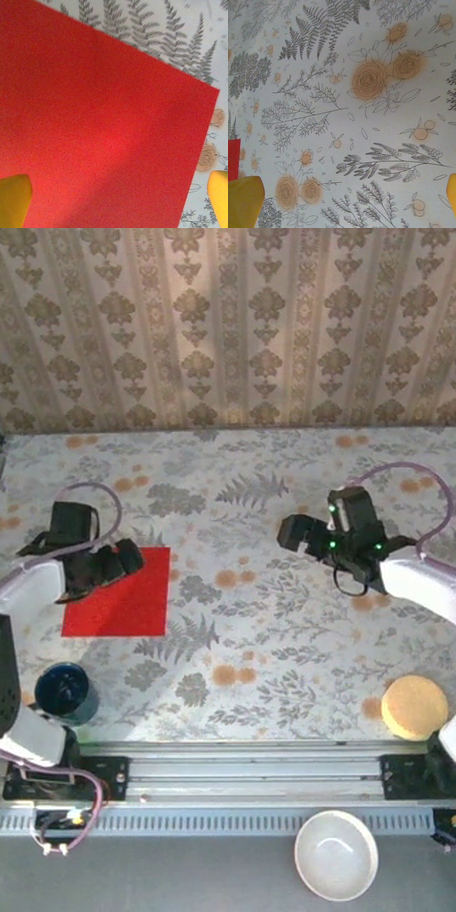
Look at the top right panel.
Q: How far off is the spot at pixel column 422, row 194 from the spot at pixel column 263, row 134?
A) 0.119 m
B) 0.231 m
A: B
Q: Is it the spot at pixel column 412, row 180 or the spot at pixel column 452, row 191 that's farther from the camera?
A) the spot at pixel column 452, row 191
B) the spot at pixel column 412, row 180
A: B
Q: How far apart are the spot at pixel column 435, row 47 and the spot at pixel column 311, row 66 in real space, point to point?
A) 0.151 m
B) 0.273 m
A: A
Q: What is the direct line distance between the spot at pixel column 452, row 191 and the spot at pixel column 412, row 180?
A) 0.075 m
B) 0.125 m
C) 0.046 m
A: A
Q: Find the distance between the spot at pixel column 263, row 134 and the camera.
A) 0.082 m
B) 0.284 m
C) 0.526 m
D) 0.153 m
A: B
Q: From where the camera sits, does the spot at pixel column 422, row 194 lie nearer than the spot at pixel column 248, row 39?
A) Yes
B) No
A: A
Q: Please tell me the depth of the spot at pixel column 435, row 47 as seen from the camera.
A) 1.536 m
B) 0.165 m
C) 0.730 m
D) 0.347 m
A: B
